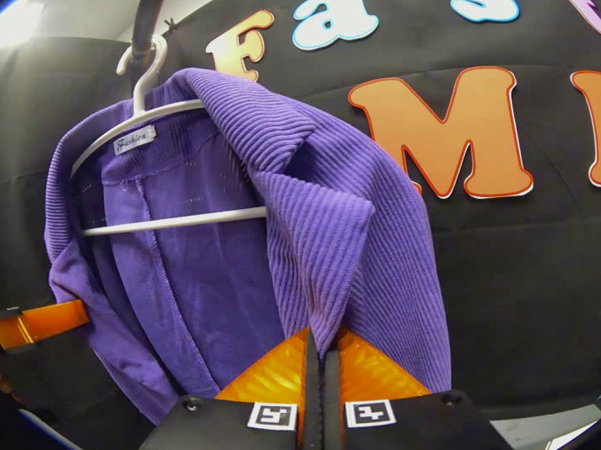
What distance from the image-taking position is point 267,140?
0.117m

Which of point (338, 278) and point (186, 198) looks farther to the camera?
point (186, 198)

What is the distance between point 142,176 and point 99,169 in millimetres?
66

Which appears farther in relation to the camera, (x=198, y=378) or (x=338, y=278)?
(x=198, y=378)

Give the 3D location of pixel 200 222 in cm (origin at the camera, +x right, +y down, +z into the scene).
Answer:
(-7.0, -0.2, 18.7)

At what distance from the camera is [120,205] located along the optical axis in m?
0.217

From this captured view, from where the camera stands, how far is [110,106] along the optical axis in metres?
0.189

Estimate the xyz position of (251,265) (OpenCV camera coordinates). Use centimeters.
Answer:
(-3.5, 3.2, 19.3)

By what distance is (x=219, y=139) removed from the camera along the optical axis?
0.174 meters

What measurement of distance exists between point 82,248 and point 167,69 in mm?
753

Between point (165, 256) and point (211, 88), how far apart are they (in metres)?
0.160

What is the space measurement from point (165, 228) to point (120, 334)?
0.436 ft

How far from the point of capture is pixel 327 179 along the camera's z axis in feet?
0.428

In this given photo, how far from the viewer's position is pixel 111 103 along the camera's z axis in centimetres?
66.3

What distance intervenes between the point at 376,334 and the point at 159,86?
25.7 cm

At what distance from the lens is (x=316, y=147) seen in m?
0.130

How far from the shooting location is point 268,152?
11.7cm

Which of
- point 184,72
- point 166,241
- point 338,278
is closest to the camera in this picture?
point 338,278

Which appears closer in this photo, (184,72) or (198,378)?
(184,72)

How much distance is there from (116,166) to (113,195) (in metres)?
0.034

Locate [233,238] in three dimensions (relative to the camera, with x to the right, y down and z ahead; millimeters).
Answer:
(-47, 11, 192)

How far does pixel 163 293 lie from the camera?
0.225m

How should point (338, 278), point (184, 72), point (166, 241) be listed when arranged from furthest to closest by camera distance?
point (166, 241), point (184, 72), point (338, 278)
